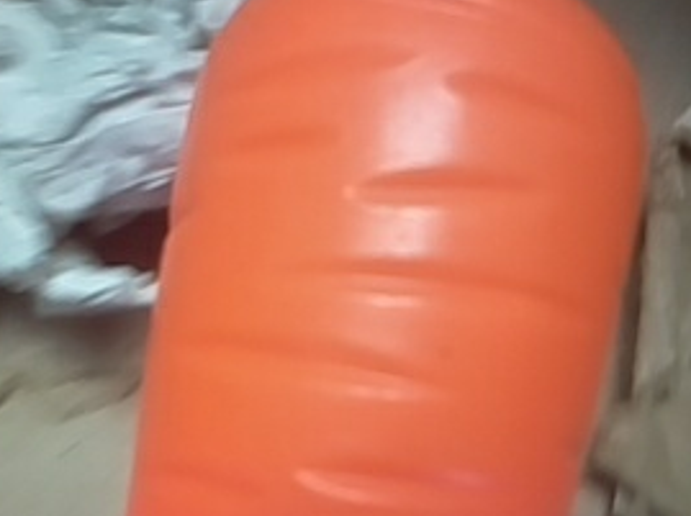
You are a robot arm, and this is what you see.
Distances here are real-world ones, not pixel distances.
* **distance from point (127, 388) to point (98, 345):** 0.7 cm
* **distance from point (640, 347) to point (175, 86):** 6.2 cm
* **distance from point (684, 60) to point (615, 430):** 4.9 cm
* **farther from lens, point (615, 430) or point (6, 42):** Point (615, 430)
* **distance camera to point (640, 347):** 10.3 cm
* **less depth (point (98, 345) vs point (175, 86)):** Point (175, 86)
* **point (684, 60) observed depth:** 11.5 cm
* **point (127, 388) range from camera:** 10.3 cm
